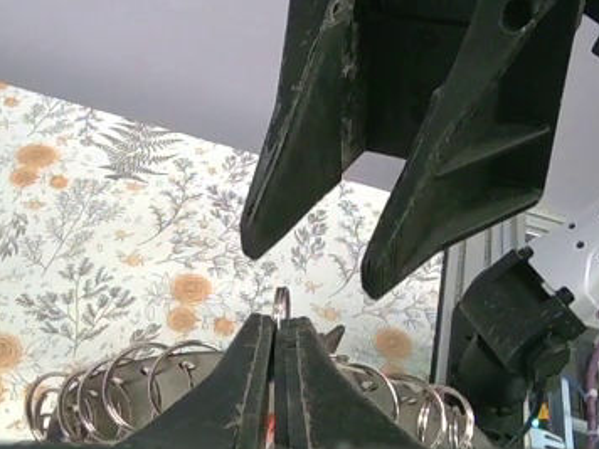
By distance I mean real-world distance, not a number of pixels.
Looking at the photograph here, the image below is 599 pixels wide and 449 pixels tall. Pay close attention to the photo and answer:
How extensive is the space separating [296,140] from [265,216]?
24 mm

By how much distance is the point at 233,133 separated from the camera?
0.870 meters

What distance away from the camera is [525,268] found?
512 millimetres

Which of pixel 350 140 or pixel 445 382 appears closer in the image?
pixel 350 140

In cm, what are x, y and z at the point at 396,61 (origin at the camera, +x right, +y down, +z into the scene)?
(3.2, -5.3, 21.7)

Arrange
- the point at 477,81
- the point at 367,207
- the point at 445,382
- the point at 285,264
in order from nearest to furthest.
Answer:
the point at 477,81, the point at 445,382, the point at 285,264, the point at 367,207

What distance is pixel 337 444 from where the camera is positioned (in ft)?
0.251

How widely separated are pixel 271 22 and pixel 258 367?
710 mm

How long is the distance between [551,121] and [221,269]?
1.636 feet

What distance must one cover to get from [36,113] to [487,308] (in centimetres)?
59.3

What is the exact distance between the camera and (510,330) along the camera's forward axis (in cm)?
50.3

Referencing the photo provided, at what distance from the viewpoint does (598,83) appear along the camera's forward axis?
733 millimetres

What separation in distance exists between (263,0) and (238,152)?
0.597 ft

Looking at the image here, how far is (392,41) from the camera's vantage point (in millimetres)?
215

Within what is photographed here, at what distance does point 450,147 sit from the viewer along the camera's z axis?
0.171 m

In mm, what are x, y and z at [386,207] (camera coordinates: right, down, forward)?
(22, -4, 167)

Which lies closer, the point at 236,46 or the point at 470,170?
the point at 470,170

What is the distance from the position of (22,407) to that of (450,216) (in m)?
0.438

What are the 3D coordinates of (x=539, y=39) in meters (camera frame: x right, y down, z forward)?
(0.066, -0.051, 0.183)

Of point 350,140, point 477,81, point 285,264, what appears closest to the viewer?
point 477,81

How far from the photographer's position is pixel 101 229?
26.57 inches

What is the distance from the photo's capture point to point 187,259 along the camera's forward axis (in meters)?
0.664

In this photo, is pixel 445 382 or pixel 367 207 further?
pixel 367 207
